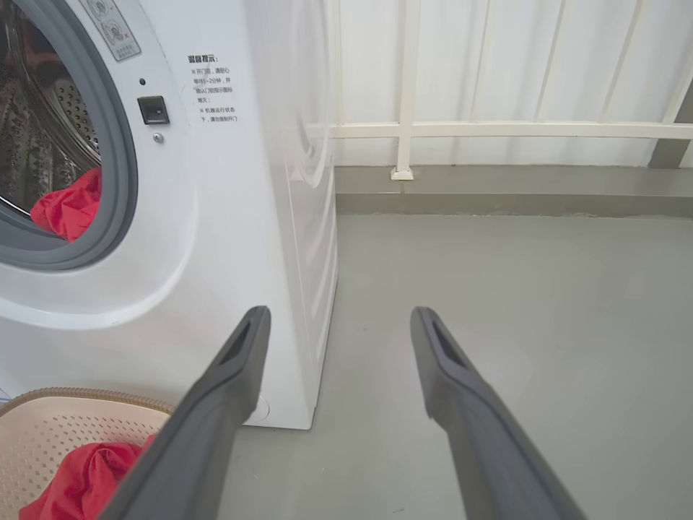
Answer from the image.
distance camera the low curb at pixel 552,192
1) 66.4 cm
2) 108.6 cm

2

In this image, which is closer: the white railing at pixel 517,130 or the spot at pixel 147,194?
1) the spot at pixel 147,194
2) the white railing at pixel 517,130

1

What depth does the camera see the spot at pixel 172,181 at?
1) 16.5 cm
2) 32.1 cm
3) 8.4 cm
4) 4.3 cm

2

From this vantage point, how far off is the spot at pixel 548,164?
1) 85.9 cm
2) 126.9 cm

2

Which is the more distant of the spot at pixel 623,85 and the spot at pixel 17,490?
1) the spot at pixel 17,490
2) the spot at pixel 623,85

2

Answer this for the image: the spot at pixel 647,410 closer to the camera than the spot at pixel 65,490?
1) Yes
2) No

2

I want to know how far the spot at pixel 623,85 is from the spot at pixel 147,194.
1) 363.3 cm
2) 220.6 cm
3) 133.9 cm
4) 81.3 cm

3

